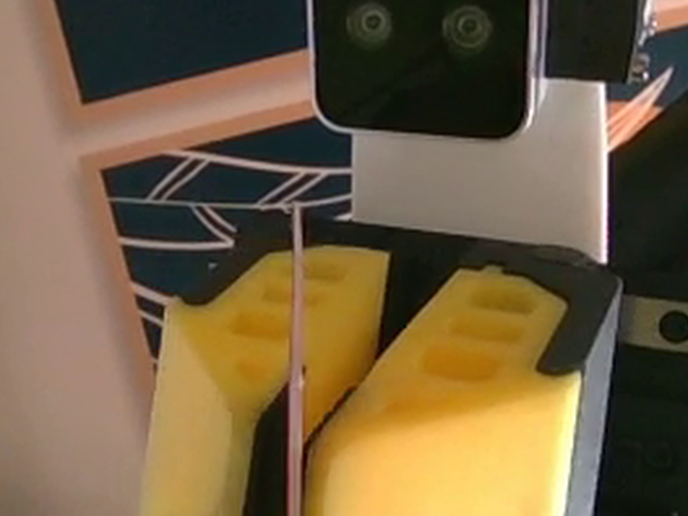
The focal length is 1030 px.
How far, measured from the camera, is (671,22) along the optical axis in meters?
0.65

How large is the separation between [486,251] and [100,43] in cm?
49.4

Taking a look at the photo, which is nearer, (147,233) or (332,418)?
(332,418)

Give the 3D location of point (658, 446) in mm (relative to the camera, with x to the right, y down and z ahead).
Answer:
(56, 34, 190)

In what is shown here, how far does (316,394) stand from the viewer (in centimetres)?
13.7

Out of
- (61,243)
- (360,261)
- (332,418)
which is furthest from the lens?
(61,243)

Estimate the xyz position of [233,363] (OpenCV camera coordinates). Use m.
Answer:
(-0.015, 0.014, 0.134)

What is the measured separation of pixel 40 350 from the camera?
2.150ft

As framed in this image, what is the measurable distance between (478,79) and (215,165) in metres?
0.47

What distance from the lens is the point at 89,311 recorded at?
65.4 cm

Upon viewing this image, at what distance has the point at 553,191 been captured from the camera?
0.19 m

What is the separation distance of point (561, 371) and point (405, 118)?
7.1 cm

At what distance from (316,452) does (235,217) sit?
21.19 inches

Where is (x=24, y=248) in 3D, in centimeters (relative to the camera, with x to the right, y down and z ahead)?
(-20.2, -0.6, 64.2)

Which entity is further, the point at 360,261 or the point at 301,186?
the point at 301,186

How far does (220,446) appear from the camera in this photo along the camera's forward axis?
12.5cm

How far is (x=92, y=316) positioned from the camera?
0.66 metres

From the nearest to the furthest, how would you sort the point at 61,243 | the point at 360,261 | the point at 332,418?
the point at 332,418
the point at 360,261
the point at 61,243

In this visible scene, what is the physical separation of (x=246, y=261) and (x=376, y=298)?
2.2 cm

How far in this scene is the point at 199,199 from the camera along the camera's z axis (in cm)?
64.8

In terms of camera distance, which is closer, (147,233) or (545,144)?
(545,144)

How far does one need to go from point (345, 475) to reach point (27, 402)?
58.2cm

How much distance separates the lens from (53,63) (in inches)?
24.53
